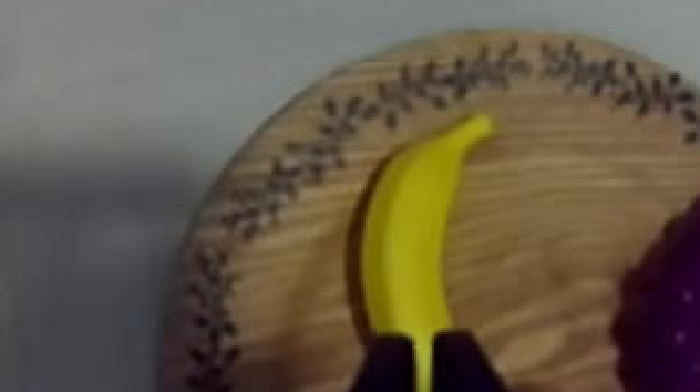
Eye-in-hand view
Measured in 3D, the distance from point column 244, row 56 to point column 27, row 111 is 4.2 inches.
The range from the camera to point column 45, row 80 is 15.1 inches.
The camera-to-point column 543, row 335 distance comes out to 15.3 inches.
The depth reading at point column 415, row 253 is 13.7 inches.
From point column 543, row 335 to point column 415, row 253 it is 3.4 inches.
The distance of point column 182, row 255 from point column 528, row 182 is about 6.4 inches.
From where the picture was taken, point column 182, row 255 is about 14.4 inches away.
